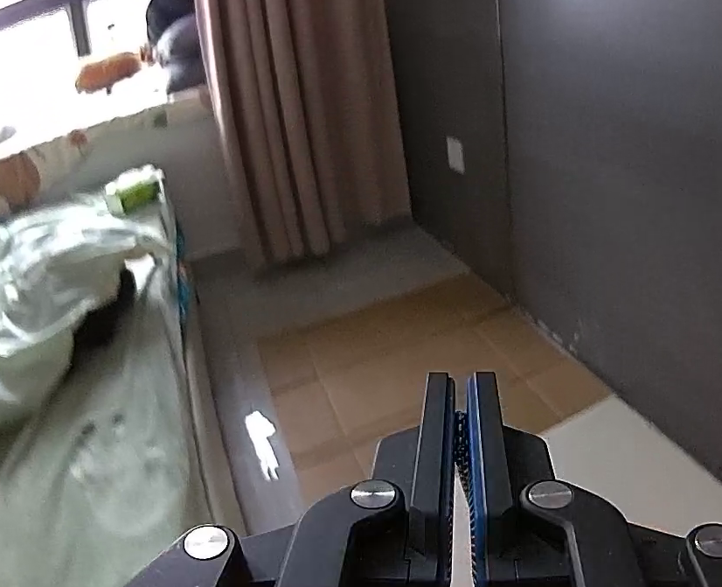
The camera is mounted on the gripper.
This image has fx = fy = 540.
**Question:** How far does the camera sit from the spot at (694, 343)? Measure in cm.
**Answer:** 77.9 centimetres.

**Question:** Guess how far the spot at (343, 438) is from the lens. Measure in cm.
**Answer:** 112.4 centimetres.

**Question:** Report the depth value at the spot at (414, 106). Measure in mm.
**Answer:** 1601 millimetres.

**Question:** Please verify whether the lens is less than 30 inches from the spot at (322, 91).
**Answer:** No.

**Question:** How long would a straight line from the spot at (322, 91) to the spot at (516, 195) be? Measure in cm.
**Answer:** 71.7 centimetres.

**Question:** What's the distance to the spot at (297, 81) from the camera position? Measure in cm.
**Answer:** 152.0 centimetres.

